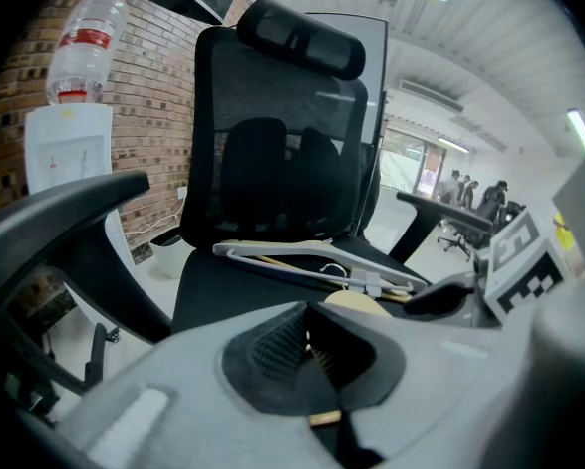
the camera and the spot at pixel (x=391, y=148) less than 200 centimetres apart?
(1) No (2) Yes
1

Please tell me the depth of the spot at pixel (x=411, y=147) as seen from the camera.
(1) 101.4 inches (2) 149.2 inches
2

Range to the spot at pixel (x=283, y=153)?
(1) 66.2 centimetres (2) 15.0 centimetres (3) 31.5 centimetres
3

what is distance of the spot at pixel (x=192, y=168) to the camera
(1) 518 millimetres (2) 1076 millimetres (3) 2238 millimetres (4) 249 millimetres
4

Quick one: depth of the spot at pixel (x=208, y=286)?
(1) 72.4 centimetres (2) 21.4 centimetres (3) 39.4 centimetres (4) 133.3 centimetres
2

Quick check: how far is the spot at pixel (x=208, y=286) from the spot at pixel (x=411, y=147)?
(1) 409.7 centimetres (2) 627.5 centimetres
2

